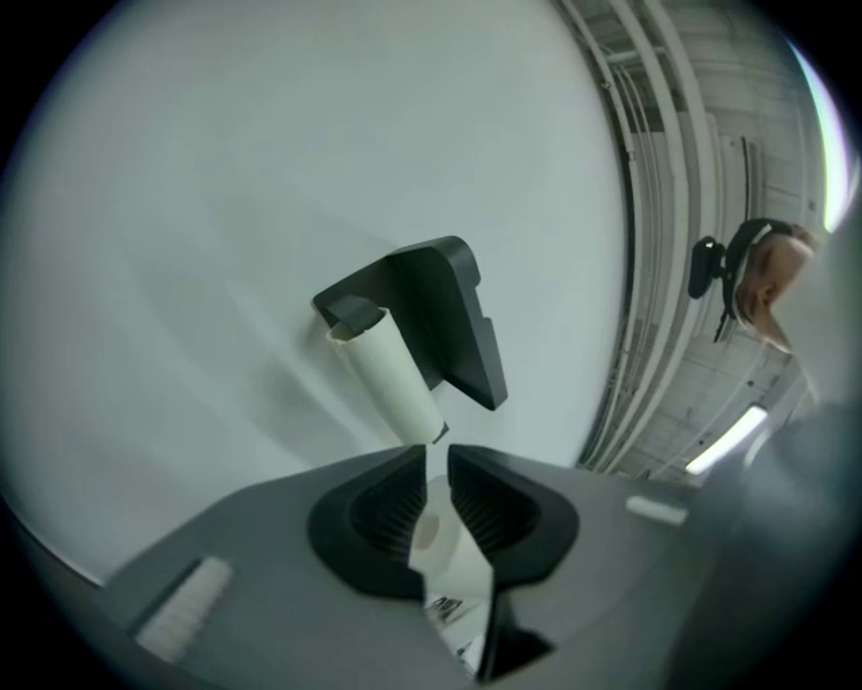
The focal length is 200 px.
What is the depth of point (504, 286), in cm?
26.9
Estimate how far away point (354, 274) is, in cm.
16.6
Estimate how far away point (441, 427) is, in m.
0.147
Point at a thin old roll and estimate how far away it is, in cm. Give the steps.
Position in the image: (389, 375)
Edge pixels: (367, 392), (417, 367)
Apparent span = sqrt((417 - 367)**2 + (392 - 367)**2) = 56 px
Real span ~ 3.3 cm
Distance from the camera = focal length * real span / apparent span = 200 * 3.3 / 56 = 11.8 cm
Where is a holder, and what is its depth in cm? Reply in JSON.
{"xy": [438, 317], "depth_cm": 17.6}
